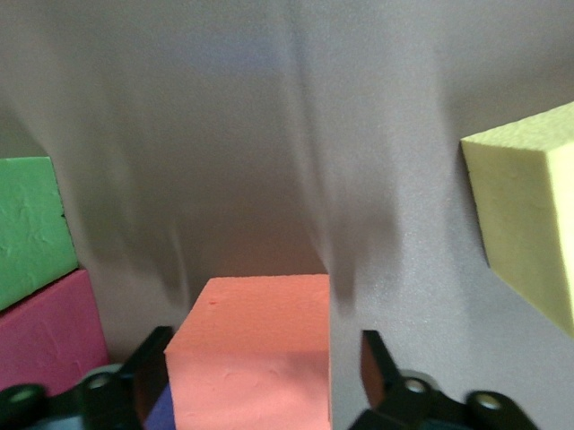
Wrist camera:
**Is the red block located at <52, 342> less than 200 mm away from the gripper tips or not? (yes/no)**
yes

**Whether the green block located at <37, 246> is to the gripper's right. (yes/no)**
no

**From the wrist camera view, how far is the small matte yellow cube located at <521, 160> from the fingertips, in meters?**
That's about 0.128 m.

